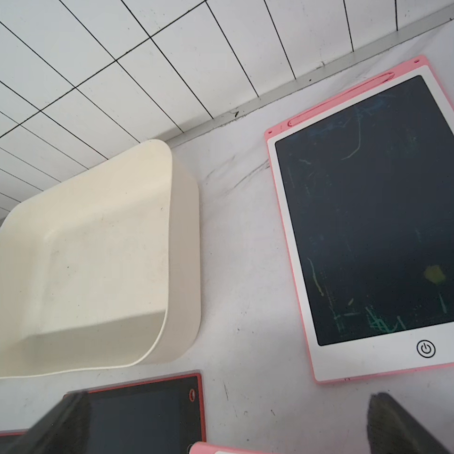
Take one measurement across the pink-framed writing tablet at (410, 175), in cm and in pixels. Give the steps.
Physical size: about 28.2 cm
Opposite edges: (389, 70), (449, 364)
Apparent size = sqrt((449 - 389)^2 + (364 - 70)^2) = 300 px
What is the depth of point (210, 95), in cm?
45.8
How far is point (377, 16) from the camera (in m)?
0.371
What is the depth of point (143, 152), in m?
0.416
